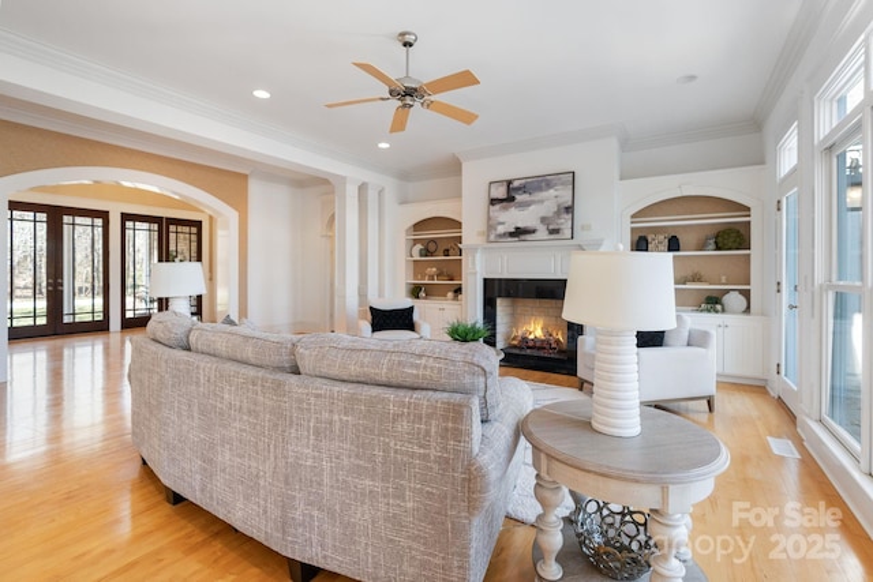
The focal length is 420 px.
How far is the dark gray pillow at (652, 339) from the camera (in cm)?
370.1
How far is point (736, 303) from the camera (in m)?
4.668
